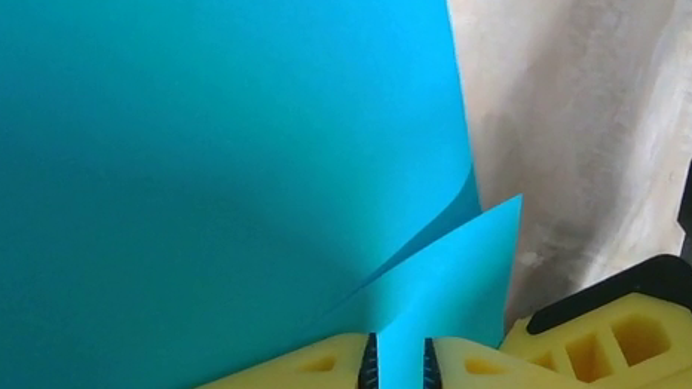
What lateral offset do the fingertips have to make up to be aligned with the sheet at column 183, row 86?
It comes to 24 millimetres left.
